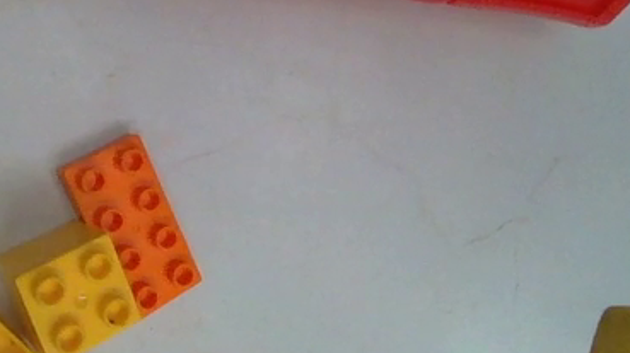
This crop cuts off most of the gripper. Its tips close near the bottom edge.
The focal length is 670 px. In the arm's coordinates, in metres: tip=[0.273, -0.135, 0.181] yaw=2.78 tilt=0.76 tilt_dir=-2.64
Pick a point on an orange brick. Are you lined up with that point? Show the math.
Orange brick: at (115, 188)
Spot straight below the gripper: (8, 236)
Error right in the picture ~ 0.036 m
Error up in the picture ~ 0.016 m
Picture right, in the arm's axes = (cos(yaw), sin(yaw)) = (cos(2.78), sin(2.78)) = (-0.935, 0.354)
Picture up, in the arm's axes = (-sin(yaw), cos(yaw)) = (-0.354, -0.935)
Move = error right * picture right + error up * picture up = 0.036 * (-0.935, 0.354) + 0.016 * (-0.354, -0.935) = (-0.039, -0.002) m
New position = tip + move = (0.273, -0.135) + (-0.039, -0.002) = (0.234, -0.137) m
Distance to move = sqrt((-0.039)**2 + (-0.002)**2) = 0.039 m
Lined up (within 0.02 m)? 0.039 >= 0.02, so no
